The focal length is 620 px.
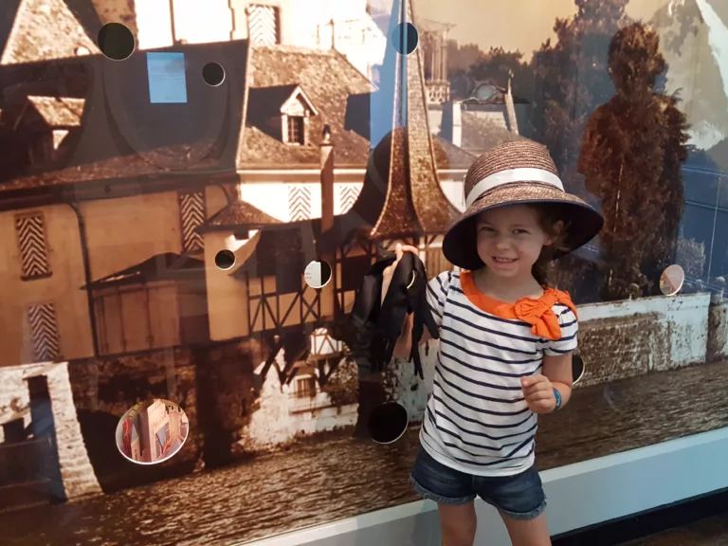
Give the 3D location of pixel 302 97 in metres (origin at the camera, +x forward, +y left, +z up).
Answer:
(0.97, 0.10, 0.28)

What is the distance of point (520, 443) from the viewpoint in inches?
37.3

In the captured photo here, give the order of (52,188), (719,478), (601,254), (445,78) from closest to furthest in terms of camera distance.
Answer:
(52,188) < (445,78) < (601,254) < (719,478)

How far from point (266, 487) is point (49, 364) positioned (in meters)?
0.43

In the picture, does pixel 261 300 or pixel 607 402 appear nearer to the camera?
pixel 261 300

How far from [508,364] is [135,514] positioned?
0.67 metres

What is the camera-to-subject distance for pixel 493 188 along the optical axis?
861 millimetres

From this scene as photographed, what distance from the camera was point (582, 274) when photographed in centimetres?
123

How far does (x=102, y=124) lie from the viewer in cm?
87

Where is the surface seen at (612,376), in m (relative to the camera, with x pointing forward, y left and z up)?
(1.33, -0.53, -0.22)

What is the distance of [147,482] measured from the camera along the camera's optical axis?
102cm

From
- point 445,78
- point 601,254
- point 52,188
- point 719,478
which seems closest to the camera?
point 52,188

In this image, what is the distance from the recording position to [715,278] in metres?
1.37

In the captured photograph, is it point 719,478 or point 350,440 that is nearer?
point 350,440

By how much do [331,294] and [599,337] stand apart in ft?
1.97

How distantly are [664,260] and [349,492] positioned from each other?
2.63 ft

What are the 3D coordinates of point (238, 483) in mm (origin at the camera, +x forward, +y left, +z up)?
(1081, 222, -372)

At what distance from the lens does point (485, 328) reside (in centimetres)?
89

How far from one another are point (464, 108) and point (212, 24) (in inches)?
16.9

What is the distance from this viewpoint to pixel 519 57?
3.51 feet

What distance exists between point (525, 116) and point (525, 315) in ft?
1.35

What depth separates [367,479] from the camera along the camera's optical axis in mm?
1170

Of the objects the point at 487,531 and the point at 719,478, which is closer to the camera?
the point at 487,531
